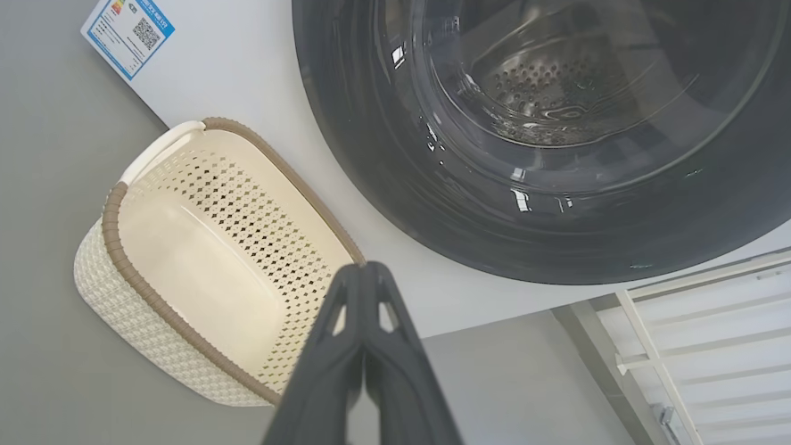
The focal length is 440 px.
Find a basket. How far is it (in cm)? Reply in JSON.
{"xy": [214, 251], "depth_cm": 53.7}
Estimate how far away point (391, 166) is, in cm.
43.2
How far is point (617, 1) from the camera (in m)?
0.343
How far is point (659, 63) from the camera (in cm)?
35.6
